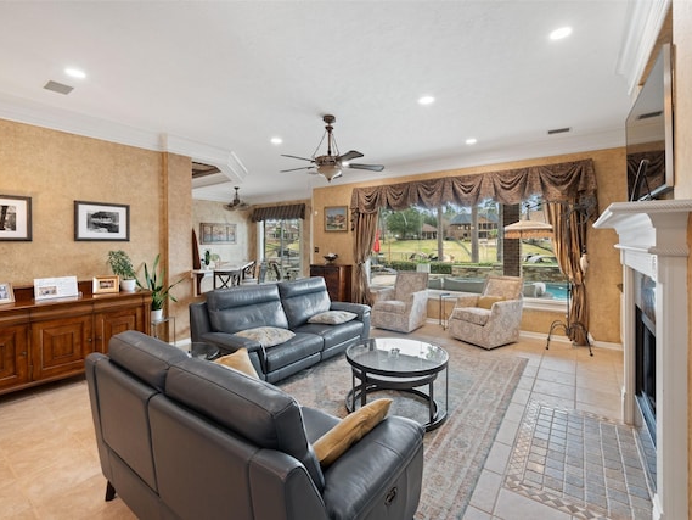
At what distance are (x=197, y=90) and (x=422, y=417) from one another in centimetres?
354

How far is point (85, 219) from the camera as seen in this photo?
378cm

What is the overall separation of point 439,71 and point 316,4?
1229 mm

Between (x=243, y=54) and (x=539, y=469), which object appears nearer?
(x=539, y=469)

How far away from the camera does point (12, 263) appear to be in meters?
3.28

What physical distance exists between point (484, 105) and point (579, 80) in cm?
81

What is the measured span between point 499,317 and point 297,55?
12.4ft

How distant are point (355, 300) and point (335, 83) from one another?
4.20m

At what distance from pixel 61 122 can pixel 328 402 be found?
4.12 m

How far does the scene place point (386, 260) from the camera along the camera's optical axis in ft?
21.7

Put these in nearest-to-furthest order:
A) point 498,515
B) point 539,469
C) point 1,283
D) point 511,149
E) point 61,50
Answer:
point 498,515
point 539,469
point 61,50
point 1,283
point 511,149

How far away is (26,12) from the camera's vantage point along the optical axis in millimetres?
2053

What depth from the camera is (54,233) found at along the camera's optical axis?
3.56 m

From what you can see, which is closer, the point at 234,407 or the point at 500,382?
the point at 234,407

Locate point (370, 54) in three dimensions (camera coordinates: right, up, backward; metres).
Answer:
(0.19, 1.57, -2.50)

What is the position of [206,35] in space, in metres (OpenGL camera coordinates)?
(-0.98, 1.57, -2.28)

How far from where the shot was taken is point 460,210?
18.5 ft

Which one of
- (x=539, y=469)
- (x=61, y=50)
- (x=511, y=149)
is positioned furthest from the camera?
(x=511, y=149)

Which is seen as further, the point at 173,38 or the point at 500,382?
the point at 500,382

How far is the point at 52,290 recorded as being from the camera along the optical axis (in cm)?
332

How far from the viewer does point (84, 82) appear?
9.58ft

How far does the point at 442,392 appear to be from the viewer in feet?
10.0

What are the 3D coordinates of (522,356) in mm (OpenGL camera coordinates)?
(2213, -1204, -4093)
